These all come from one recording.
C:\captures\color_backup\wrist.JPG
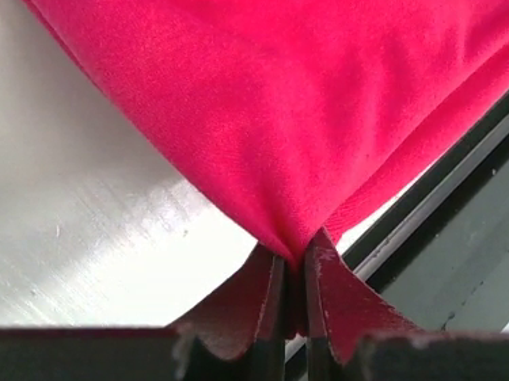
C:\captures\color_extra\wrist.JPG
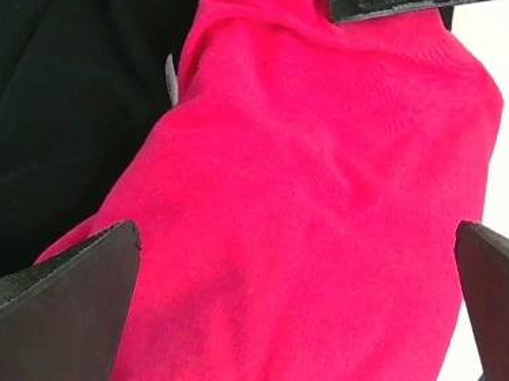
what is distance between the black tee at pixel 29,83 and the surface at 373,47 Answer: 5.5 inches
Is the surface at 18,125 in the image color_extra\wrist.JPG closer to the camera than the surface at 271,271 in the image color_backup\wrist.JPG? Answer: no
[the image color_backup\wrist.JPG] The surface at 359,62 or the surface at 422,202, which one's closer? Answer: the surface at 359,62
